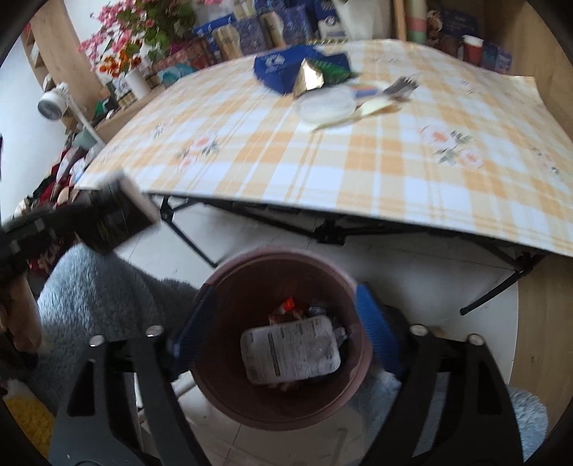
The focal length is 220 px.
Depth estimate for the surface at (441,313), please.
approximately 47.5 centimeters
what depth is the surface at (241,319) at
approximately 39.5 centimeters
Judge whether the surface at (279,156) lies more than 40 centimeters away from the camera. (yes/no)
no
